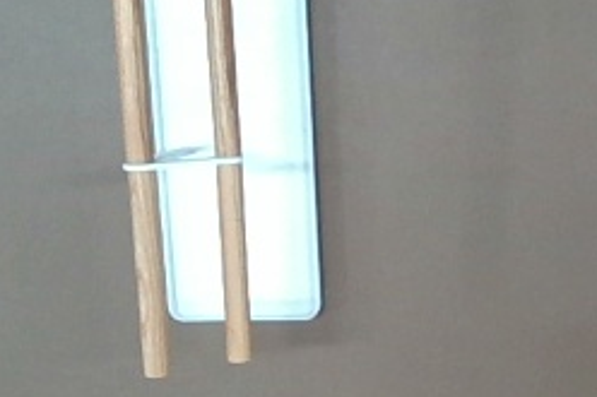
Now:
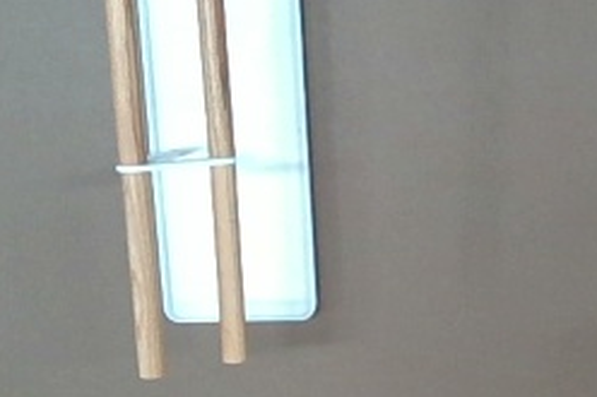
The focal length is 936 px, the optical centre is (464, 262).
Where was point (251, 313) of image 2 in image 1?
[256, 313]
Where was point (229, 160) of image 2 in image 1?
[236, 159]
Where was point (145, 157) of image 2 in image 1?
[152, 156]
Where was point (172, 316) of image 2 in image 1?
[176, 315]
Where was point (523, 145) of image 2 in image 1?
[528, 146]
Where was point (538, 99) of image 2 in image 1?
[543, 101]
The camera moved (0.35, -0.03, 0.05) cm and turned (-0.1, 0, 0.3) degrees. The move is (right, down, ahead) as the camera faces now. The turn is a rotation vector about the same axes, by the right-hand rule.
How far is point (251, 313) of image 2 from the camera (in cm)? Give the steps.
In image 1: (256, 313)
Lens distortion: small
Corrected for the turn = (256, 313) rotated by (0.1, 0, -0.3) degrees = (256, 312)
Disparity in x = 256 - 251 = 5 px, too small to triangulate
Estimated depth ≈ 65.1 cm
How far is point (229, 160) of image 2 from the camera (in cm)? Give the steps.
In image 1: (236, 159)
Lens distortion: small
Corrected for the turn = (236, 159) rotated by (0.1, 0, -0.3) degrees = (235, 159)
Disparity in x = 235 - 229 = 6 px, too small to triangulate
Estimated depth ≈ 52.9 cm
